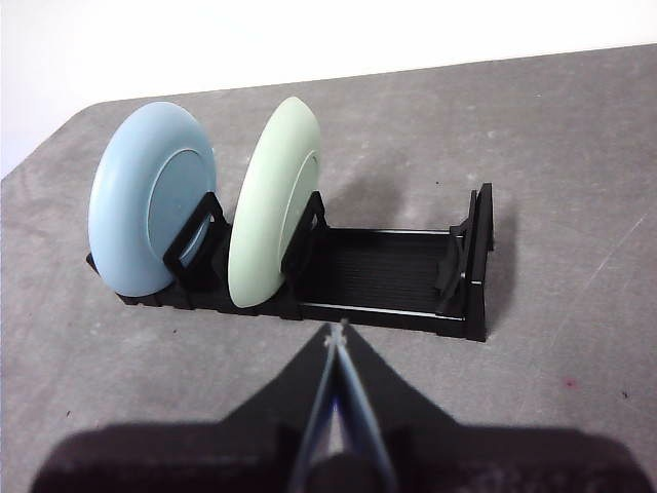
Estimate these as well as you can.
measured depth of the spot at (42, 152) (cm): 88.8
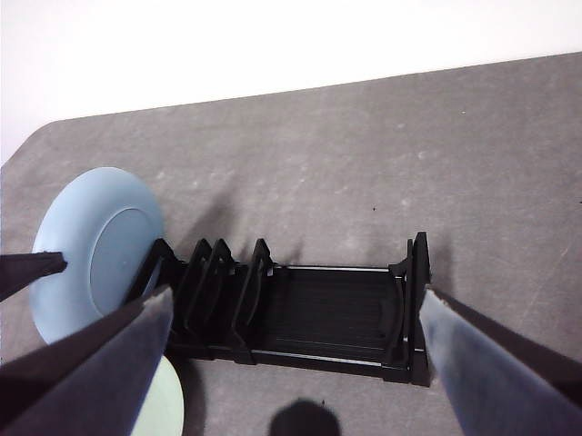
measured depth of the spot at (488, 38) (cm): 61.7
